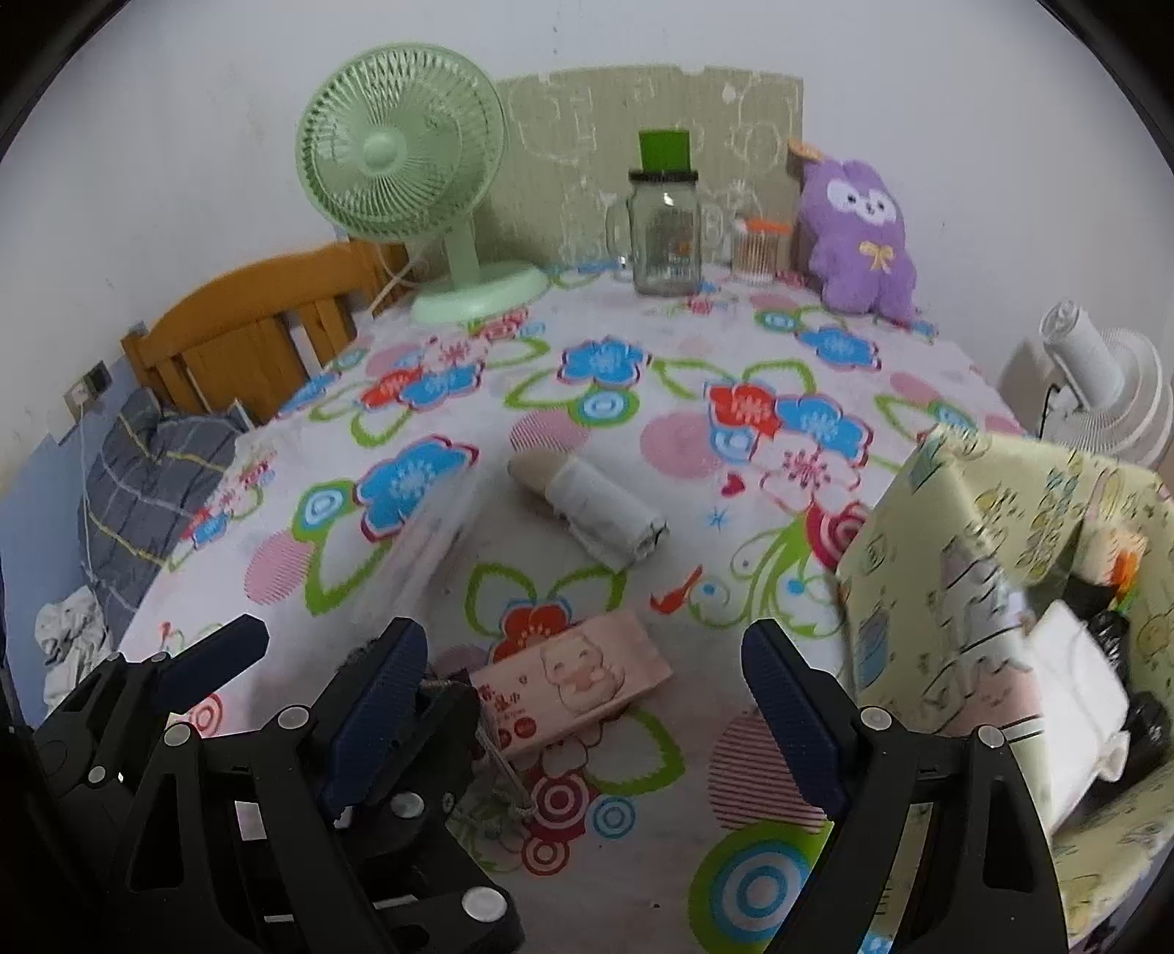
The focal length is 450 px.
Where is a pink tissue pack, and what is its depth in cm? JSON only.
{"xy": [580, 683], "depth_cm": 16.3}
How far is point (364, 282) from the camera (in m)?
0.56
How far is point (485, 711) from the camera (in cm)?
15.8
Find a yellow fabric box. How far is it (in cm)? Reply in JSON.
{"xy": [954, 558], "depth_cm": 8.9}
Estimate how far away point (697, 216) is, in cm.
38.2
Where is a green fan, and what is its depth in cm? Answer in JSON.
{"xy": [400, 155], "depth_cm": 28.1}
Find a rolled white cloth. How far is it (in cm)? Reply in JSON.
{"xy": [602, 514], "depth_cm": 21.1}
